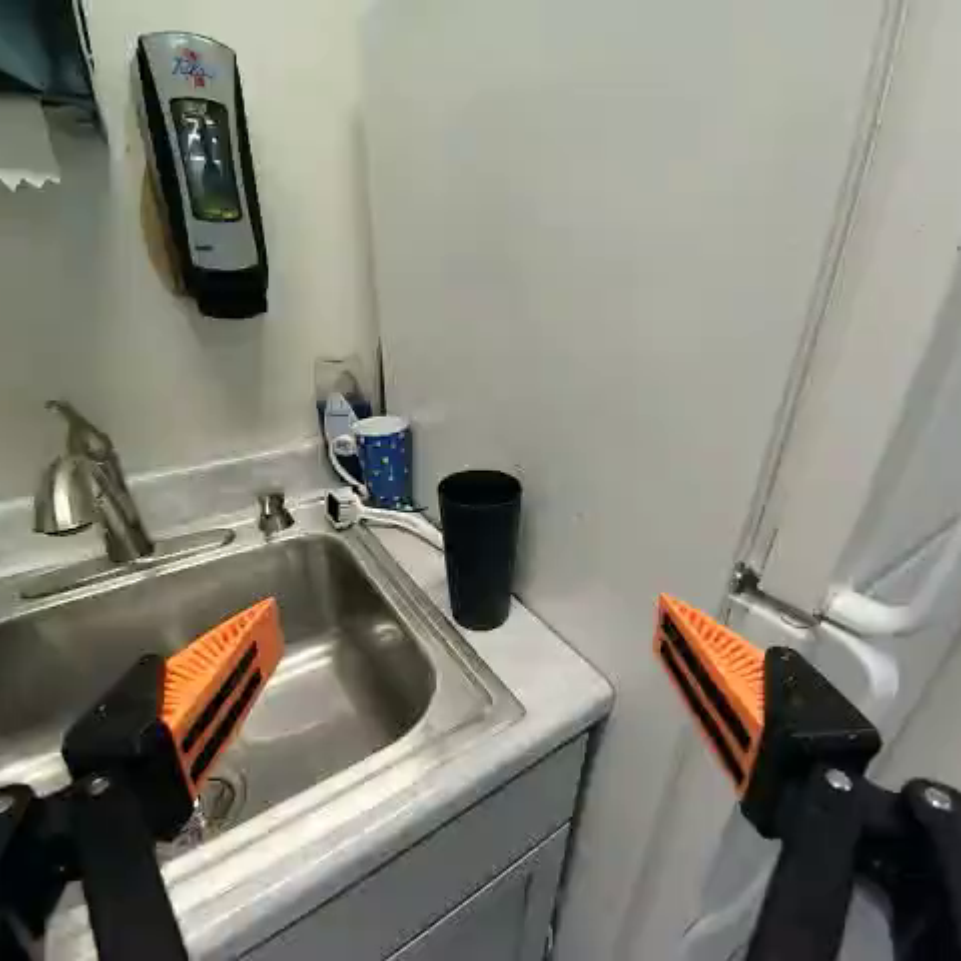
Input: Is the black cup too wide for the jaws at an opening of 10 cm? Write 1 for yes and 0 for no.
Output: 0
Input: The metal faucet is the target. Which way does the black cup have to move in the image to reach it, right or left?
Output: left
